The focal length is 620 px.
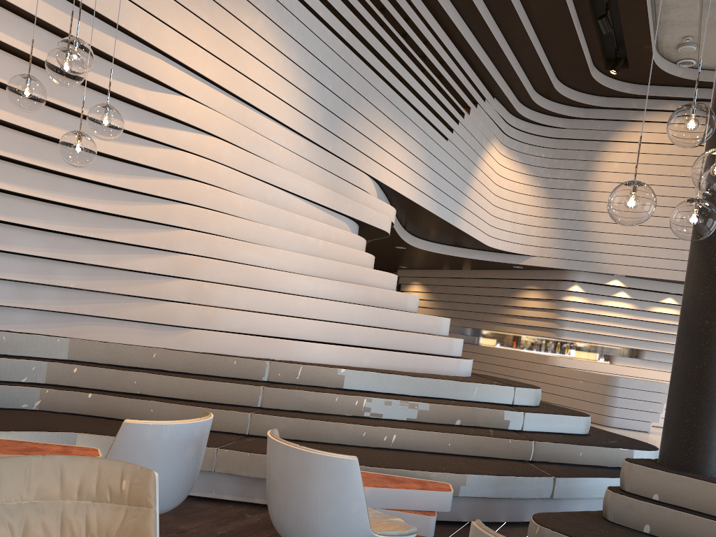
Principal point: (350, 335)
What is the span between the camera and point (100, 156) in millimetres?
4072

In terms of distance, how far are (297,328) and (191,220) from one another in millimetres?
1175

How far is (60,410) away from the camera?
4325 millimetres

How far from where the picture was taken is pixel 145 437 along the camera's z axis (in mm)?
2646

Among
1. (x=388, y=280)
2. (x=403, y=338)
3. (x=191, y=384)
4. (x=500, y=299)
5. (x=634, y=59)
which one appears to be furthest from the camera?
(x=500, y=299)

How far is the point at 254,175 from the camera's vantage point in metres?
5.01

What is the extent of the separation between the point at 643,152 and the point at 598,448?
7787 mm

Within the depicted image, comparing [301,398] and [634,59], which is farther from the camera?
[634,59]

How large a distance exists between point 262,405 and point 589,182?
8774mm

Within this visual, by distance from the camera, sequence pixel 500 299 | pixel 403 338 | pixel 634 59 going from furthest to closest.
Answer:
pixel 500 299
pixel 634 59
pixel 403 338

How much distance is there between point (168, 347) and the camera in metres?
4.58

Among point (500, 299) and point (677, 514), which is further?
point (500, 299)

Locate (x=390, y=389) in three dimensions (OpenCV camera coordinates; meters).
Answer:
(0.32, 0.45, 5.02)

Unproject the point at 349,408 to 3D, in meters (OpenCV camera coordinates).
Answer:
(-0.01, 0.56, 4.74)

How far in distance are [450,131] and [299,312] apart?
4920 mm

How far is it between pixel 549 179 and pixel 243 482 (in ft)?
30.2

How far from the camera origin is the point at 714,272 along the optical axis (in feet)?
11.2

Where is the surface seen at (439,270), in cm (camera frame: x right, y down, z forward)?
(208, -151, 1447)

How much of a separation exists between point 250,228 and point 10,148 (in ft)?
5.83

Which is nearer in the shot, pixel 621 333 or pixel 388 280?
pixel 388 280

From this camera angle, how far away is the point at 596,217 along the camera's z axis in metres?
11.0

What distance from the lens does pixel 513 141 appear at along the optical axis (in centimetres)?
1100

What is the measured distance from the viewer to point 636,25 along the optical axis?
28.6 ft
